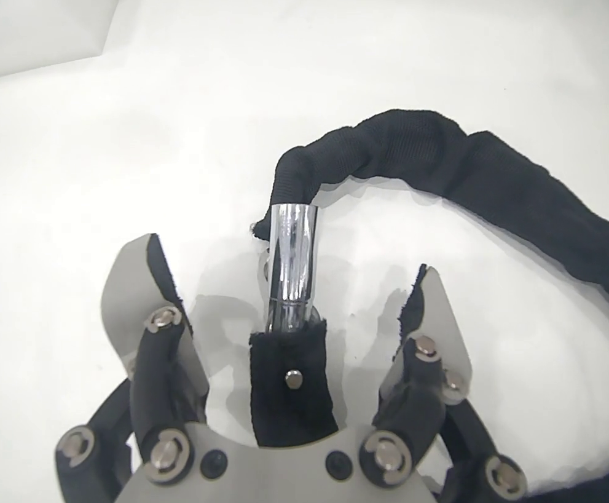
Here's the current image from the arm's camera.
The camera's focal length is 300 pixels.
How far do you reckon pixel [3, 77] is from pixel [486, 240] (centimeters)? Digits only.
35.8
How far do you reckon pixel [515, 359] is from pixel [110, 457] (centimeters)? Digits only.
15.1
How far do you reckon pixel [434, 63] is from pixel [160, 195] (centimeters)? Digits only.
18.4
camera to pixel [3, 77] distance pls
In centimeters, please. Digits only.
20.2
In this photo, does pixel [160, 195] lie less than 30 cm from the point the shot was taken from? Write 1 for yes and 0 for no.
1
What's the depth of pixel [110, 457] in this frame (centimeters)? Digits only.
6.4
